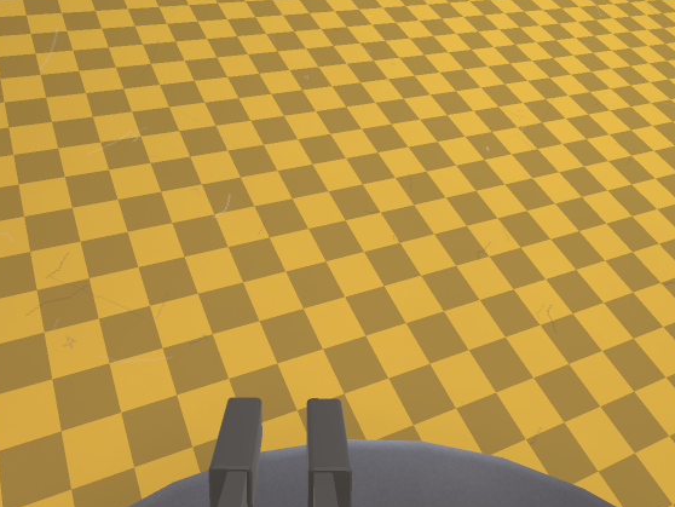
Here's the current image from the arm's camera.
**Question:** In this image, is the surface at (x=259, y=101) less than 300 millimetres from the tips of the fingers?
**Answer:** Yes.

**Question:** In this image, is the surface at (x=669, y=150) less than 600 millimetres from the tips of the fingers?
**Answer:** Yes.

